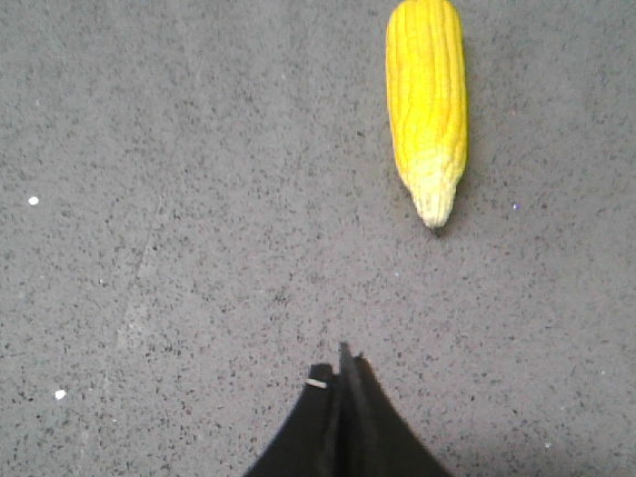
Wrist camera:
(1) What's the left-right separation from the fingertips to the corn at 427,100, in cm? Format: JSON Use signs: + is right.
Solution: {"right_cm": 5.1}
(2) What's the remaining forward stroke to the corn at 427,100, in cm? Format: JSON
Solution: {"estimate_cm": 23.8}
